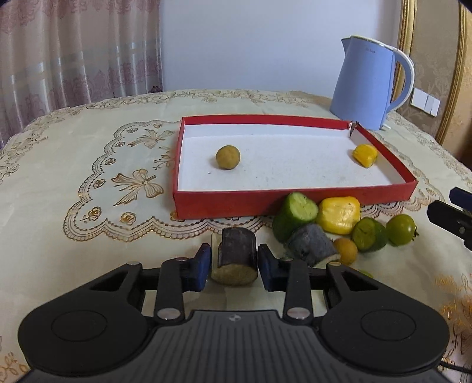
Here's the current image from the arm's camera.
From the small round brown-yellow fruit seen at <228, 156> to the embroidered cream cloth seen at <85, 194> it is 18.1 cm.
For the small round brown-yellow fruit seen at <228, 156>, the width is 2.9 cm.
